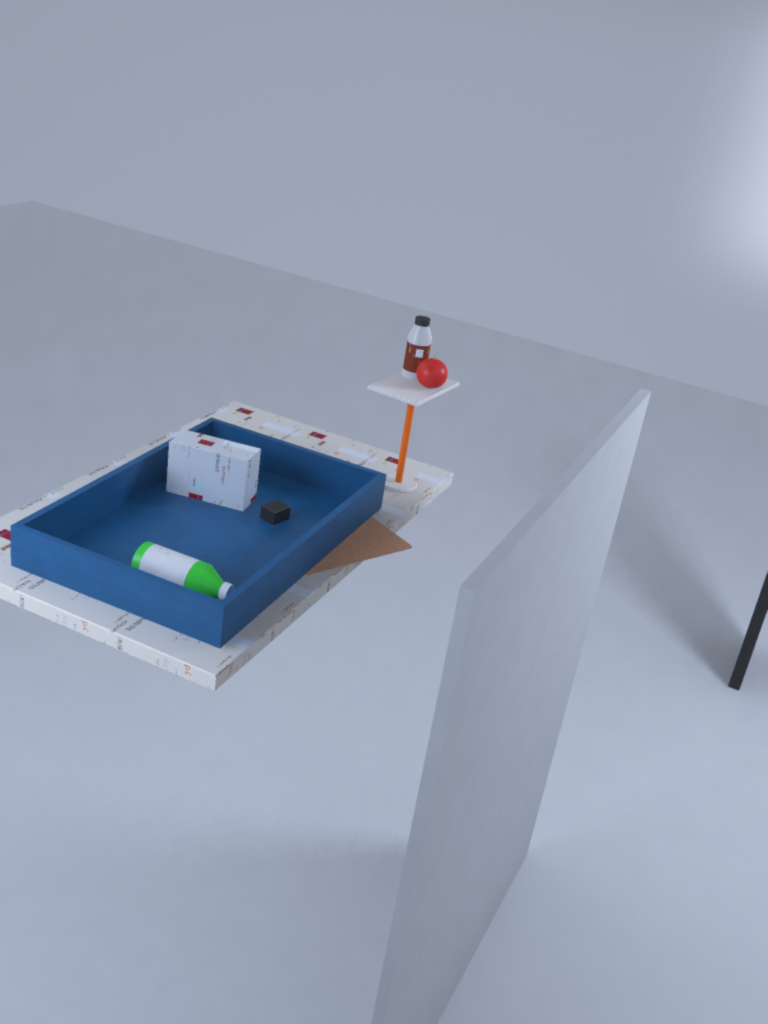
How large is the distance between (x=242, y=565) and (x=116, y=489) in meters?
0.29

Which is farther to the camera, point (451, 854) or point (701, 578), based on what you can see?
point (701, 578)

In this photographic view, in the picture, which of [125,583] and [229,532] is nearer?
[125,583]

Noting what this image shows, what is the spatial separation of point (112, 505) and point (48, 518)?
0.600 feet

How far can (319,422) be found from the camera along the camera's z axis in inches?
194.30

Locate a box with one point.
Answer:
(213, 470)

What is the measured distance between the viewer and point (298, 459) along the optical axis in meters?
2.23

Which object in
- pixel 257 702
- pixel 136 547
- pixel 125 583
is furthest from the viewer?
pixel 257 702

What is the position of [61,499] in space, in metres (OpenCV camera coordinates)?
(-0.547, -0.021, 1.896)

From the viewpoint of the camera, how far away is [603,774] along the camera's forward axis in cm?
303.6

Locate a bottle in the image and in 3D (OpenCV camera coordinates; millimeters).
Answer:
(417, 346), at (66, -326, 2202)

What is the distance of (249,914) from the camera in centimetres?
243.3

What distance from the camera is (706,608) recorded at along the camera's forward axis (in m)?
3.94

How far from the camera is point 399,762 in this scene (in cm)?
295.8

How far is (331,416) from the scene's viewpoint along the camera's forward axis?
16.458 ft

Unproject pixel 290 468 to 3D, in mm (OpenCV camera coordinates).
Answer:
(-188, -87, 2248)

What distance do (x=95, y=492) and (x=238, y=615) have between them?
417 mm

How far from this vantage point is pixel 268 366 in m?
5.47

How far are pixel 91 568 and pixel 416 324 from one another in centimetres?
82.2
